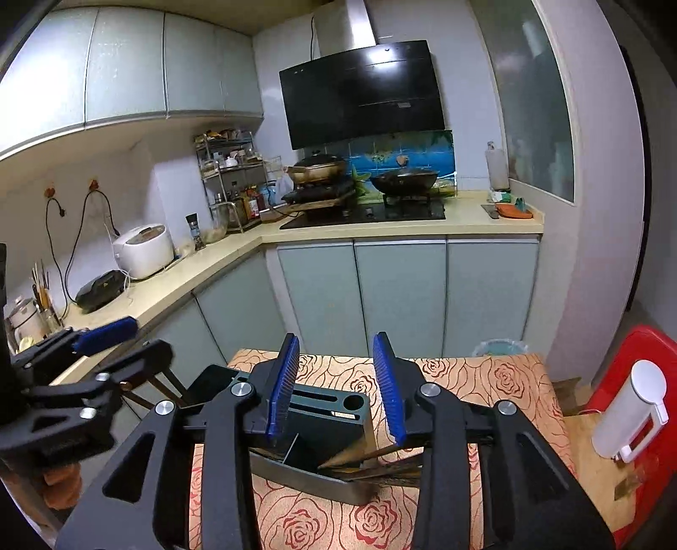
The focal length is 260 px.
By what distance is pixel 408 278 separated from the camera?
1.01m

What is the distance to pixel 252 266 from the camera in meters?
1.13

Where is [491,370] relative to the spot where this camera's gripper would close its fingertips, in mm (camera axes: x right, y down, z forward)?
(278, 131, 256)

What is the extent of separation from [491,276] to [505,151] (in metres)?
0.75

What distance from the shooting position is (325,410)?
0.711 feet

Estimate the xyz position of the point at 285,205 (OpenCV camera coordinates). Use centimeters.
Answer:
(-29.7, -41.9, 146.9)

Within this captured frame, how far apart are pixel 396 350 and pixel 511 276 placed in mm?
636

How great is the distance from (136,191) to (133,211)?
114mm

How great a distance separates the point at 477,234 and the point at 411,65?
3.009 ft

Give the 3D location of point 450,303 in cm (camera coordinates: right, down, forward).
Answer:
(47.0, 10.9, 99.9)

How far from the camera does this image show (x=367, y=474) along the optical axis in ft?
0.50

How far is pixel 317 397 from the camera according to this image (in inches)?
9.32

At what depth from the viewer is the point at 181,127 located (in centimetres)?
99.9

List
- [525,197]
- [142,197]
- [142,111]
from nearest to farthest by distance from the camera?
[142,111] < [525,197] < [142,197]

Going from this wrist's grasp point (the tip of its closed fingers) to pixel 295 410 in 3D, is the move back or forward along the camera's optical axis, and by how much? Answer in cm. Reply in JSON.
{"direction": "forward", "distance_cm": 9.1}

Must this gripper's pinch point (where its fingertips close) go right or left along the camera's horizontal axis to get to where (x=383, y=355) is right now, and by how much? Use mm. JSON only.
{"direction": "right", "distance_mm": 18}

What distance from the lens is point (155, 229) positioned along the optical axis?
930 mm

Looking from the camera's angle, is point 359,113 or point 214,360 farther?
point 359,113

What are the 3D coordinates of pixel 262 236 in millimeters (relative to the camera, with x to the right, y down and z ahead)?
(-339, -187, 1151)

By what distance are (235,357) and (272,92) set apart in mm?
1581

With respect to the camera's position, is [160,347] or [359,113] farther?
[359,113]

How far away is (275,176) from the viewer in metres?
1.58

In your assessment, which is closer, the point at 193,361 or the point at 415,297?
the point at 193,361

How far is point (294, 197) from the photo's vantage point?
119.1cm

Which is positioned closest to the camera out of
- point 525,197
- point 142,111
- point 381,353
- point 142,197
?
point 381,353

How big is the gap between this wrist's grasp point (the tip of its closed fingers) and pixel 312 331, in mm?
1236

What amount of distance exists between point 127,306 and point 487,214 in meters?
1.41
